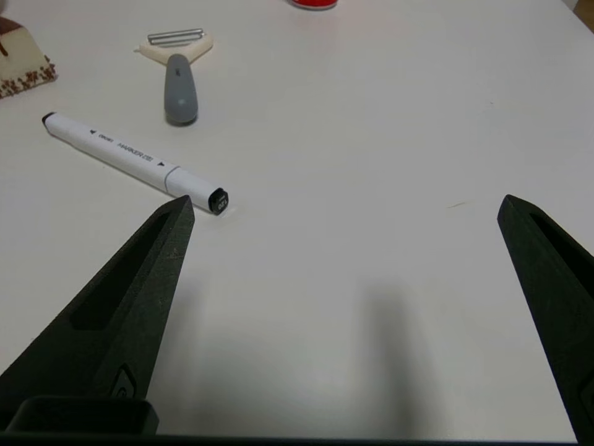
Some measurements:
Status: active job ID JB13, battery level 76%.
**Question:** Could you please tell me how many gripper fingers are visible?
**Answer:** There are two gripper fingers visible.

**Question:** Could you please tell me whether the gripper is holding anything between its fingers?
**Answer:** No, there is nothing between the gripper's fingers.

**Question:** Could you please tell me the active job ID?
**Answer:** The job ID is JB13.

**Question:** What's the range from the camera to the white marker at (133, 161)? Answer in mm. Answer in a sentence.
**Answer:** From where the picture was taken, the white marker at (133, 161) is about 251 millimetres away.

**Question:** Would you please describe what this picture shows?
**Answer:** A gripper's two dark fingers are open over a white surface holding a marker, a peeler with a grey handle, part of a brown-and-cream item and part of a red object.

